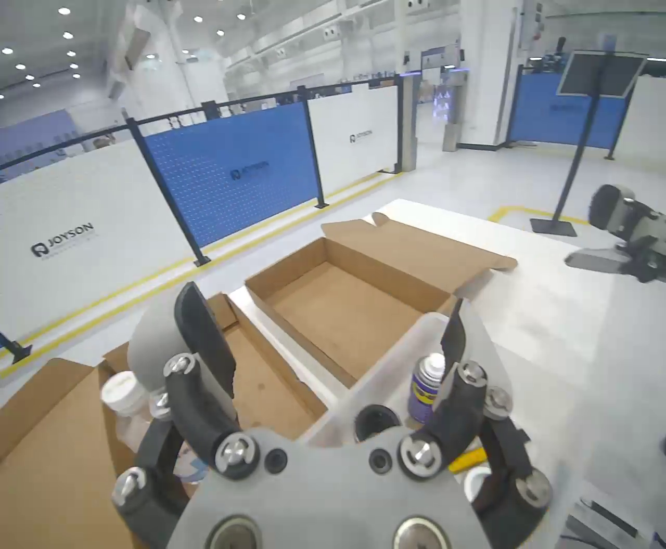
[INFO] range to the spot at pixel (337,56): 423.5 cm
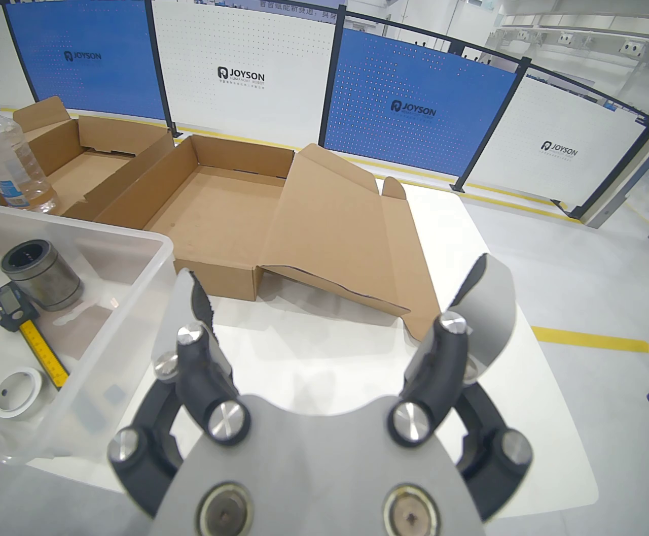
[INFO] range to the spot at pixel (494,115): 200.6 cm
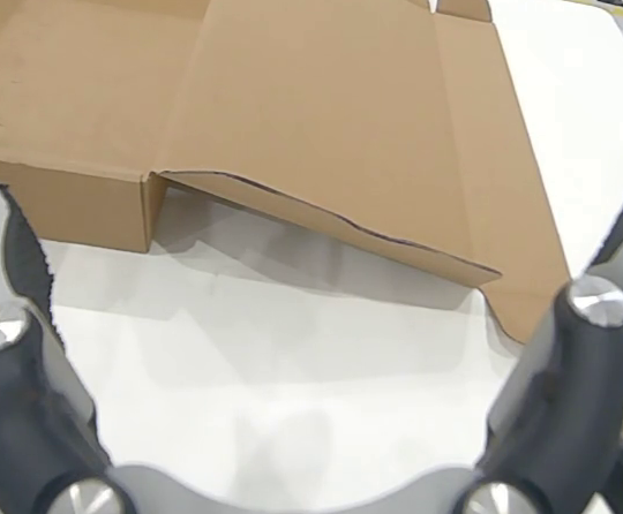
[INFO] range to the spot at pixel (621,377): 7.8 cm
